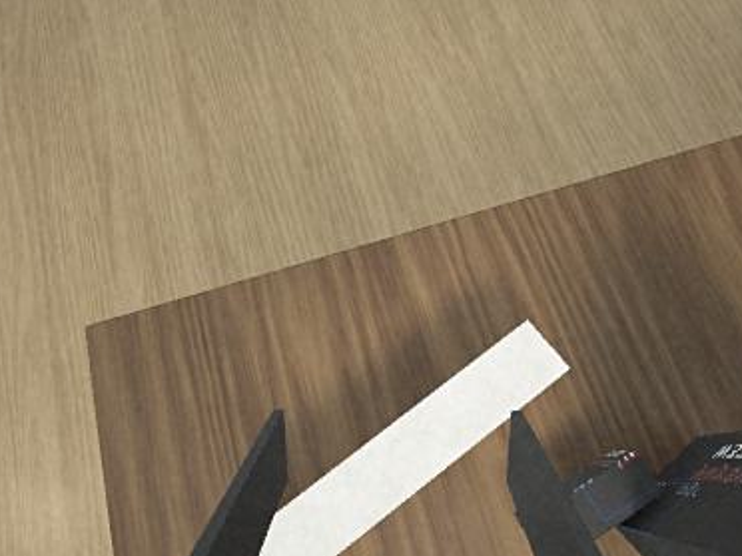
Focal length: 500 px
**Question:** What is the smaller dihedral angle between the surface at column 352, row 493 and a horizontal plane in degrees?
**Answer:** 0°.

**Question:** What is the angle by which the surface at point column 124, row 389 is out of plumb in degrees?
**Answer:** 90°.

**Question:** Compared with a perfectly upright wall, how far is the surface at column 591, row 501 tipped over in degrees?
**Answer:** 90°.

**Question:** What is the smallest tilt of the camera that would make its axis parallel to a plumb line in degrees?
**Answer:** 22°.

